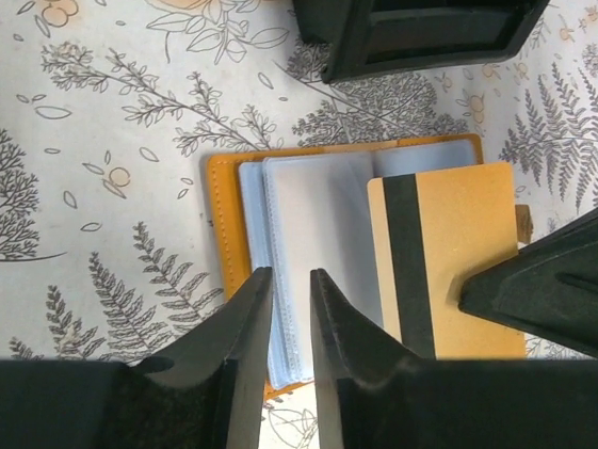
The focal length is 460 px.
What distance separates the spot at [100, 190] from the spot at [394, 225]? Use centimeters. Roughly 11.2 cm.
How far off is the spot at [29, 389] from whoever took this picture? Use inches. The spot at [29, 389] sits about 1.3 in away.
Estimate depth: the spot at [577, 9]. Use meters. Looks like 0.320 m.
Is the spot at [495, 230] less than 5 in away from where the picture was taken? No
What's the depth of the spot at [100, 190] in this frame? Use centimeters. Estimated at 17.1 cm.
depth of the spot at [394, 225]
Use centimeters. Approximately 17.7 cm.
